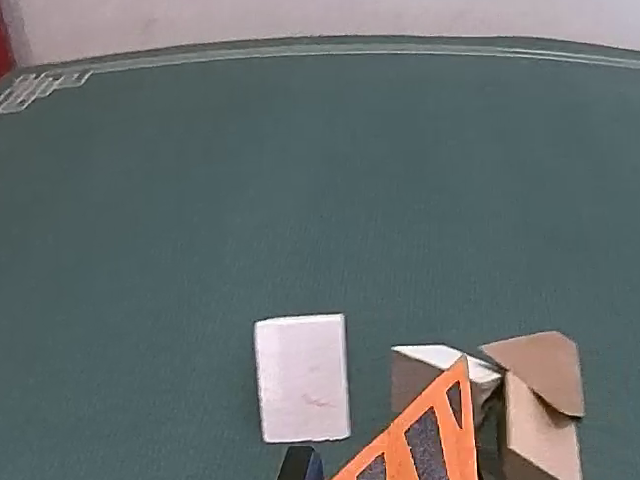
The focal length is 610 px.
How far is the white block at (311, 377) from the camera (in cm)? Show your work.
Actual size ≈ 3.0 cm
Endpoints: (258, 381), (346, 376)
Size in pixels = sqrt((346 - 258)^2 + (381 - 376)^2) = 88 px
Distance = focal length * actual size / size in pixels = 610 * 3.0 / 88 = 20.8 cm
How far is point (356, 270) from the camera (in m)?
0.266
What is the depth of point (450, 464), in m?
0.099
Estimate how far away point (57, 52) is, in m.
0.520
